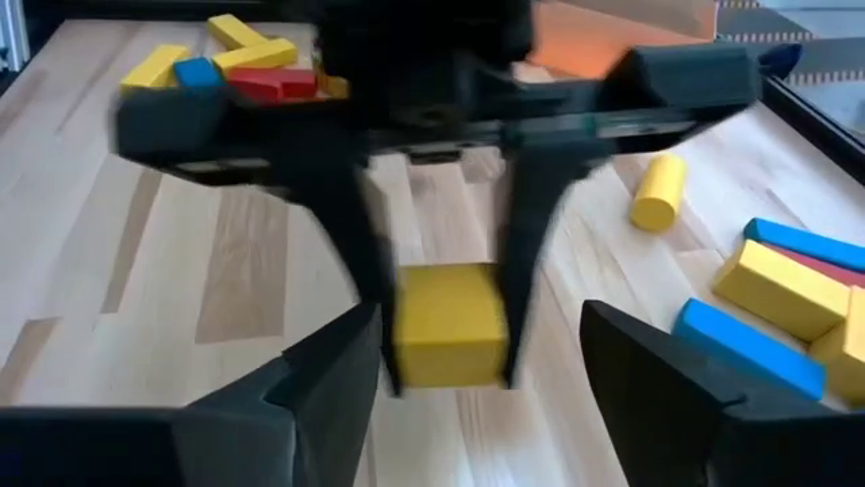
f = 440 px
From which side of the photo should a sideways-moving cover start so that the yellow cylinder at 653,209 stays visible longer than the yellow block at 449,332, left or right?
left
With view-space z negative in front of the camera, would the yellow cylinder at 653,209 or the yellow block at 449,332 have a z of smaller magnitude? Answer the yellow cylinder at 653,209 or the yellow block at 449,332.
the yellow block
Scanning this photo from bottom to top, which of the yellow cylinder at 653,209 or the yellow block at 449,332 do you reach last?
the yellow cylinder
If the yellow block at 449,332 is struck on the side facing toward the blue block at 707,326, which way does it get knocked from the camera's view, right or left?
left
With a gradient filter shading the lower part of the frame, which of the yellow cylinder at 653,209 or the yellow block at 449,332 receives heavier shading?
the yellow block
